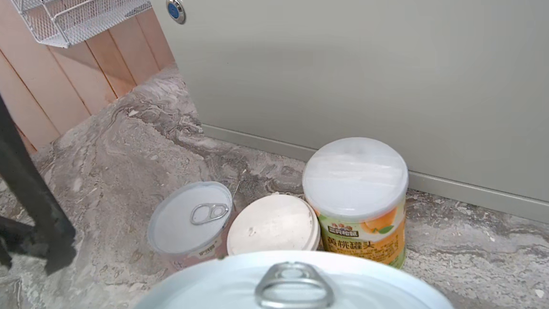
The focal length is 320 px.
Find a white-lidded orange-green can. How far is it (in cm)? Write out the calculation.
Pixel: (355, 204)
Edge pixels: (306, 200), (405, 203)
Size in pixels = sqrt((405 - 306)^2 + (203 - 200)^2) = 99 px
Actual size ≈ 6.7 cm
Distance = focal length * actual size / size in pixels = 320 * 6.7 / 99 = 21.7 cm
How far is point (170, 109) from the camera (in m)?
0.574
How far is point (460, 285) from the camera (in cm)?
24.2
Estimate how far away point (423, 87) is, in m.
0.253
